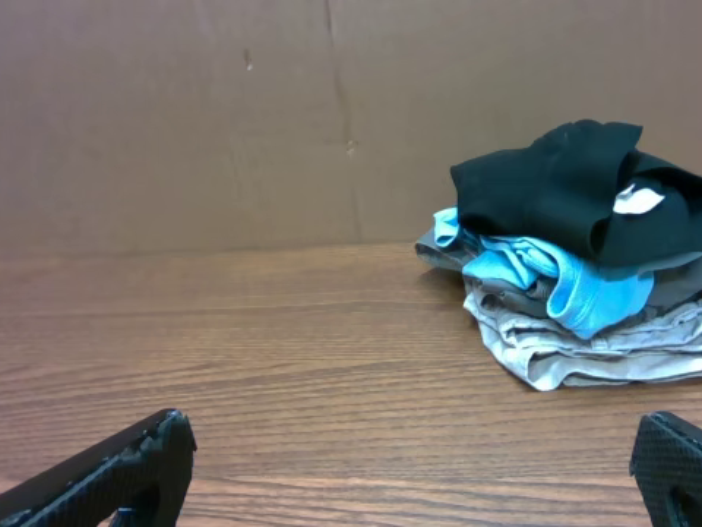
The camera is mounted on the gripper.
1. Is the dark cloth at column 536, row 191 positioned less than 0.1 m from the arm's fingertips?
Nope.
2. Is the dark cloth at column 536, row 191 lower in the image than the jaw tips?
Nope.
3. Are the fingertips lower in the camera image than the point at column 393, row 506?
Nope.
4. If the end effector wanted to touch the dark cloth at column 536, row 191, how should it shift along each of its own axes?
0.097 m to the right, 0.036 m down, 0.299 m forward.
